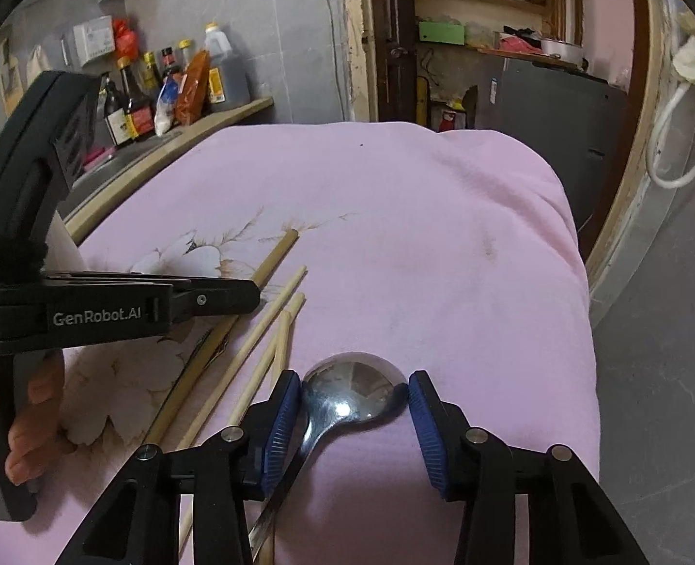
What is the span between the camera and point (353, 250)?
18.5cm

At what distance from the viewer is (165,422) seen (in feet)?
0.375

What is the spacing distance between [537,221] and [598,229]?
76.2 cm

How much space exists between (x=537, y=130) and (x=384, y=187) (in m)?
0.906

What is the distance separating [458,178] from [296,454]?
0.228 m

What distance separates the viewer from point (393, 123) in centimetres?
32.2

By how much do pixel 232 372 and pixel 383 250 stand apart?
11.1 cm

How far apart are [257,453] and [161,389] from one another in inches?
3.83

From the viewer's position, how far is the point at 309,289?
166 millimetres

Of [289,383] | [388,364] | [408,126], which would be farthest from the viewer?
[408,126]

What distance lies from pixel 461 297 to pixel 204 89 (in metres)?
0.749

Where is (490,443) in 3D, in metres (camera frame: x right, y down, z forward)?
(0.039, 0.044, 0.066)

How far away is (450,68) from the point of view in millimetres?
1403

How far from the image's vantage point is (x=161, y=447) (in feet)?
0.350

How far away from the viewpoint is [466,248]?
0.172 metres

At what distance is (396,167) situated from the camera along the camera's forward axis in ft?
0.817

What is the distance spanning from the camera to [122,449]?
0.102m

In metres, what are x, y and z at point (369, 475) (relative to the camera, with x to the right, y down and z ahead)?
(0.008, 0.072, 0.094)

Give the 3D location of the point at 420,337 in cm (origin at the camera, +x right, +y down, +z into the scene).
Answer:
(3.4, 2.5, 13.6)

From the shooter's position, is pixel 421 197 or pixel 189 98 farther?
pixel 189 98

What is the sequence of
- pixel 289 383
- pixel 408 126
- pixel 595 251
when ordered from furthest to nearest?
pixel 595 251 > pixel 408 126 > pixel 289 383

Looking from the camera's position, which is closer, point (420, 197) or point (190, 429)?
point (190, 429)
